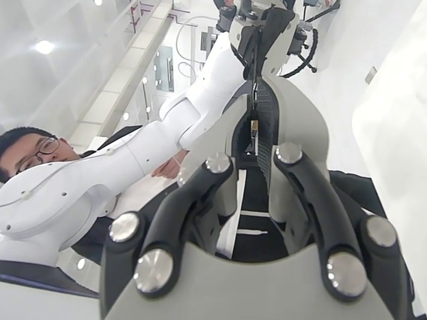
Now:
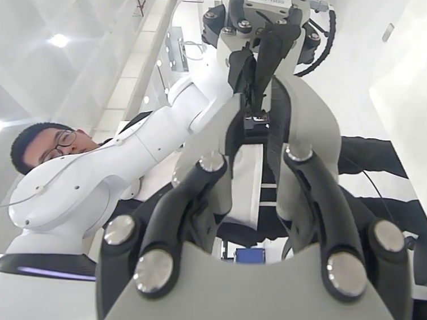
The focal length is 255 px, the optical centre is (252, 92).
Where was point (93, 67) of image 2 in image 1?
[75, 77]
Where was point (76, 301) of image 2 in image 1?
[51, 311]
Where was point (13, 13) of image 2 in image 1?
[0, 15]
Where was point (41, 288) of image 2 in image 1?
[14, 297]
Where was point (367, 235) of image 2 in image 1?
on the gripper
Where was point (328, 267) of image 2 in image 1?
on the gripper
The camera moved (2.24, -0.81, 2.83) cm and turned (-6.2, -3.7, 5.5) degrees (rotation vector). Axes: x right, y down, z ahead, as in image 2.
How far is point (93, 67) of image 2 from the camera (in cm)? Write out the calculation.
Same point in image 1: (75, 77)
Lens distortion: small
Corrected for the turn = (75, 77) rotated by (6.2, 3.7, -5.5) degrees = (95, 66)
Shift in x = 95 - 93 = 2 px, too small to triangulate
Depth ≈ 491.7 cm
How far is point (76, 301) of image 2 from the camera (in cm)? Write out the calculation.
Same point in image 1: (51, 311)
Lens distortion: small
Corrected for the turn = (51, 311) rotated by (6.2, 3.7, -5.5) degrees = (109, 274)
Shift in x = 109 - 76 = 33 px
Pixels from centre = 109 - 252 = -143 px
Depth = (focal length * move right - pixels from centre * move ahead) / shift = (255 * 2.24 - (-143) * 2.83) / 33 = (571.2 - (-404.69)) / 33 = 975.89 / 33 = 29.6 cm
